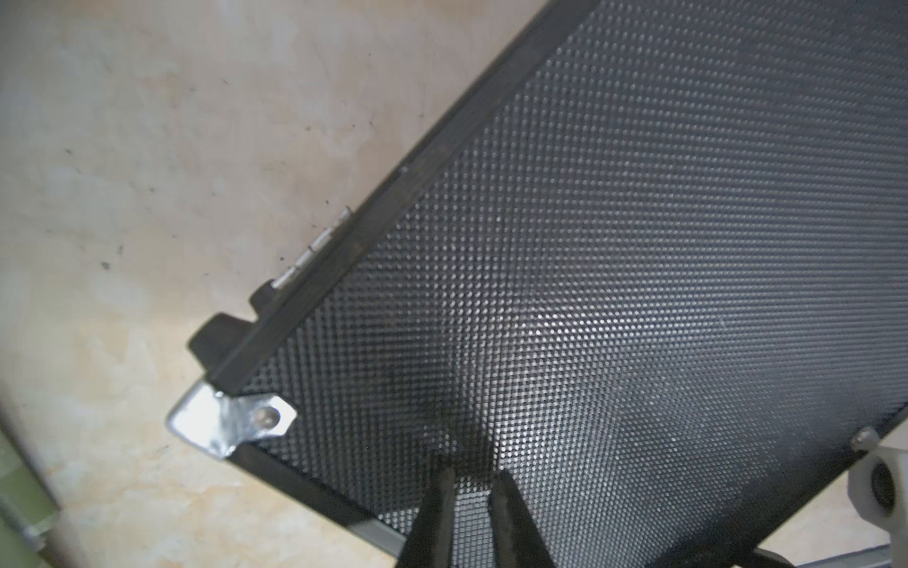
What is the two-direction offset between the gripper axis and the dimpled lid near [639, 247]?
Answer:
4.5 cm right / 6.1 cm up
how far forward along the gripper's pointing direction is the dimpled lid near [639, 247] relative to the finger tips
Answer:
about 1.3 cm
